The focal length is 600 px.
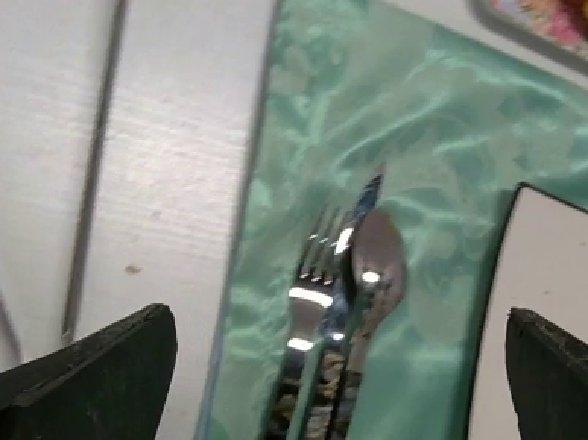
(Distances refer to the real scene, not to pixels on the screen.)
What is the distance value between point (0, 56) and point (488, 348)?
1.018 feet

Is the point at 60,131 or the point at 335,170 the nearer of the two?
the point at 60,131

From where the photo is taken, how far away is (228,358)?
31.9 centimetres

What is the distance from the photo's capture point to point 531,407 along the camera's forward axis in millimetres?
120

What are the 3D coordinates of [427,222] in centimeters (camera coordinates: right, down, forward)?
(8.4, 0.1, 36.9)

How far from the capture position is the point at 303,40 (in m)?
0.344

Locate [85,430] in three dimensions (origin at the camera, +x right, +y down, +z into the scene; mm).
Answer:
(-36, 36, 105)

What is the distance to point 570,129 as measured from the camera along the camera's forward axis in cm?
41.2

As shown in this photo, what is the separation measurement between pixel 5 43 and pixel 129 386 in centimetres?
23.4

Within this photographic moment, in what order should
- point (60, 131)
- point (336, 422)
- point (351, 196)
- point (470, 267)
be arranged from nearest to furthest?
point (60, 131) → point (336, 422) → point (351, 196) → point (470, 267)

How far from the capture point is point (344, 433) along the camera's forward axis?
33.1 cm

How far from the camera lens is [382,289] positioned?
1.149 feet

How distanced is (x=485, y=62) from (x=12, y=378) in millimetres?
361

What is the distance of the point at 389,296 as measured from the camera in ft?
1.154

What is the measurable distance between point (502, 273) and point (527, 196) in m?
0.054

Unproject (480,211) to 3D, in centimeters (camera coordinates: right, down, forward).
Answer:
(12.3, -0.6, 38.1)

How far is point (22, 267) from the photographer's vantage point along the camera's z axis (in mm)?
294

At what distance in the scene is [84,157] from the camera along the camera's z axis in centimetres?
30.7

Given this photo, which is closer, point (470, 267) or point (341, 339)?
point (341, 339)

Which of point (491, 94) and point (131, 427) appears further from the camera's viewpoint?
point (491, 94)

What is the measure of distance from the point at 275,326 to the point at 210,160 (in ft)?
0.318

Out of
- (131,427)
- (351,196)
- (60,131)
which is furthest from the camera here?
(351,196)

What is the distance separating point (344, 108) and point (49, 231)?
0.559ft
